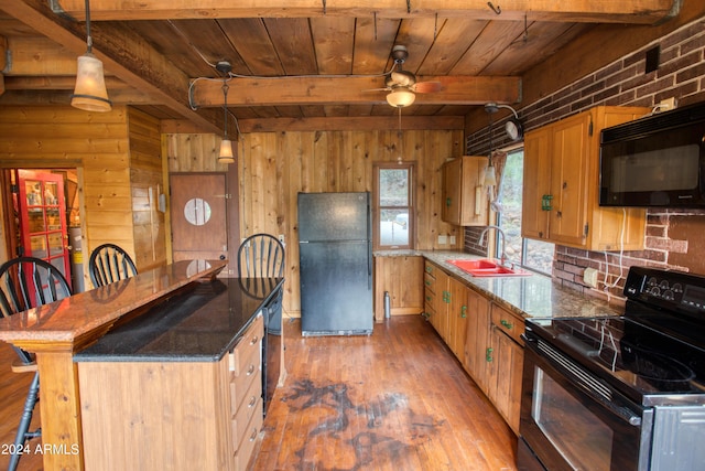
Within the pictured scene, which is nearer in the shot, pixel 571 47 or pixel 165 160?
pixel 571 47

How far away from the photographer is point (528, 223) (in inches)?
90.5

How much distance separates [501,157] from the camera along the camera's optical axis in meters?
3.22

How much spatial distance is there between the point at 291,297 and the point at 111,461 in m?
3.05

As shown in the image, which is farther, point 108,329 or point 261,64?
point 261,64

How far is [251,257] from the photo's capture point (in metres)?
4.30

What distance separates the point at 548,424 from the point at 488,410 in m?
0.92

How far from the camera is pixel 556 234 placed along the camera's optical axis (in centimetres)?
200

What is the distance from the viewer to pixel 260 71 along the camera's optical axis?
271 centimetres

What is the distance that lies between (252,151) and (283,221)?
939 millimetres

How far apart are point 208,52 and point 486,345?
2.79m

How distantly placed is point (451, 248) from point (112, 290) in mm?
3593

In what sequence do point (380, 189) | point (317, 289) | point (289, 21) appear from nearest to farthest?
point (289, 21) < point (317, 289) < point (380, 189)

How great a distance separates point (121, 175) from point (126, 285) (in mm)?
1980

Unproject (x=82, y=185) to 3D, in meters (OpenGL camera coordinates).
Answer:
(-2.69, 0.49, -3.37)

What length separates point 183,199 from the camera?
422 centimetres

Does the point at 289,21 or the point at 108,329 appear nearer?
the point at 108,329

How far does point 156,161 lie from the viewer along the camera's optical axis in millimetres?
3986

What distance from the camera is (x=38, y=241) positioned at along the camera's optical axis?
4016 millimetres

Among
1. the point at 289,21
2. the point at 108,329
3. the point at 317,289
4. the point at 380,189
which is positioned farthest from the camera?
the point at 380,189

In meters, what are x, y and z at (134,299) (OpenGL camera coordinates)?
(-1.04, -0.30, -1.61)

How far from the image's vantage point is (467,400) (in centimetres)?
248

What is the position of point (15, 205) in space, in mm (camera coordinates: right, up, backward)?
(-3670, 324, -3688)
